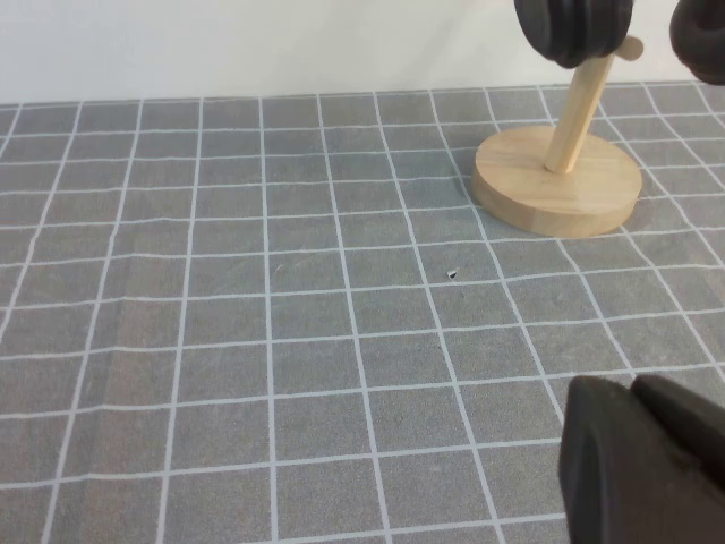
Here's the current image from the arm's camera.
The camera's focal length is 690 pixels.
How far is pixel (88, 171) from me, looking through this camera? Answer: It's about 0.557m away.
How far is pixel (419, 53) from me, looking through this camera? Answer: It's about 0.628m away.
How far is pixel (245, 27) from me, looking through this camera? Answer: It's about 0.599m away.
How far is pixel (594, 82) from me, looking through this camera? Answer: It's about 0.460m away.
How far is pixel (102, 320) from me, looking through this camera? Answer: It's about 0.428m away.
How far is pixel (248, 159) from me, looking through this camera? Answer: It's about 0.569m away.
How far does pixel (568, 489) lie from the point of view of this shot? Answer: The depth is 0.114m.
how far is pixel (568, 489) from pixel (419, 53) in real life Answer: About 0.566m, straight-line.
